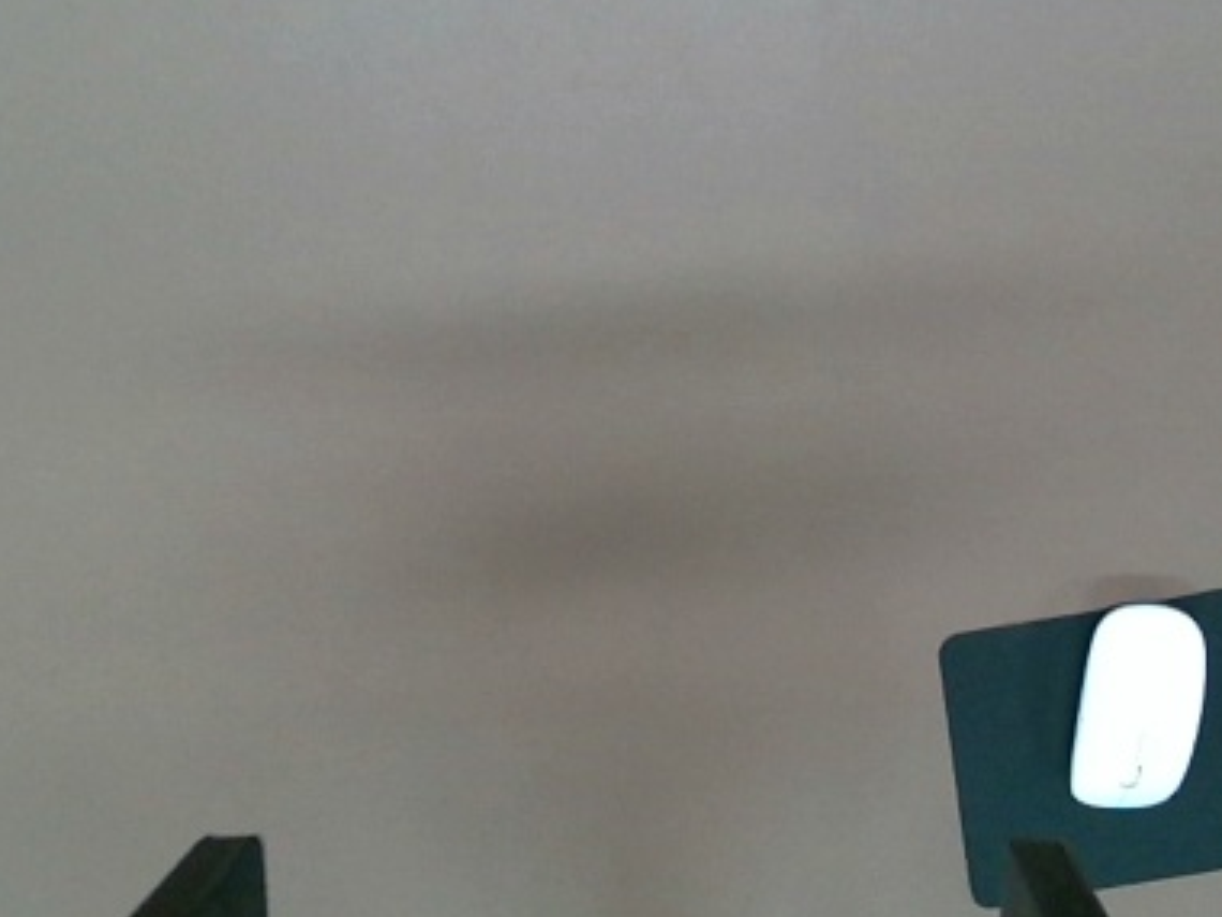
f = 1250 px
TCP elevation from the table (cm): 40.9
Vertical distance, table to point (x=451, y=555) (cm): 0.0
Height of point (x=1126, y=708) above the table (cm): 1.6
